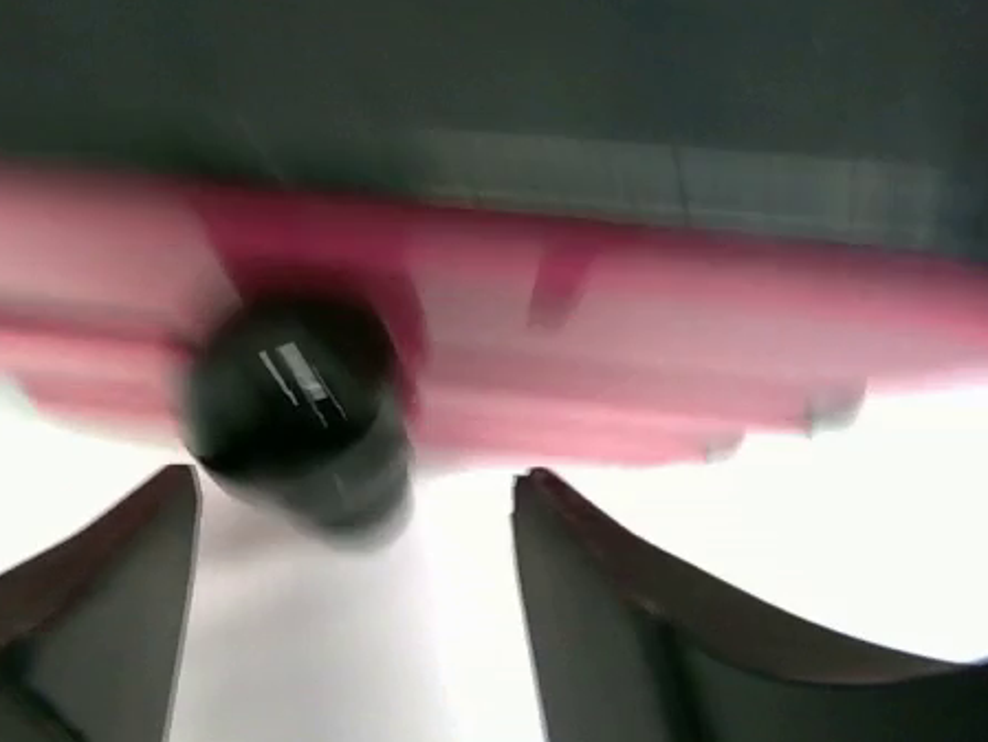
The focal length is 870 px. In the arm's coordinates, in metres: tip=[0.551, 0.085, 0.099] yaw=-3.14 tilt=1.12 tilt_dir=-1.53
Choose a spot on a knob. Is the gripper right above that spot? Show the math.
Knob: at (300, 417)
Spot straight below the gripper: (354, 486)
Gap right in the picture ≈ -0.003 m
Gap up in the picture ≈ 0.003 m
Picture right, in the arm's axes = (cos(yaw), sin(yaw)) = (cos(-3.14), sin(-3.14)) = (-1.000, -0.002)
Picture up, in the arm's axes = (-sin(yaw), cos(yaw)) = (0.002, -1.000)
Move = gap right × picture right + gap up × picture up = -0.003 × (-1.000, -0.002) + 0.003 × (0.002, -1.000) = (0.003, -0.003) m
Goal = tip + move = (0.551, 0.085) + (0.003, -0.003) = (0.554, 0.082) m
Distance to move = √(0.003² + (-0.003)²) = 0.004 m
Lined up (within 0.02 m)? 0.004 < 0.02, so yes
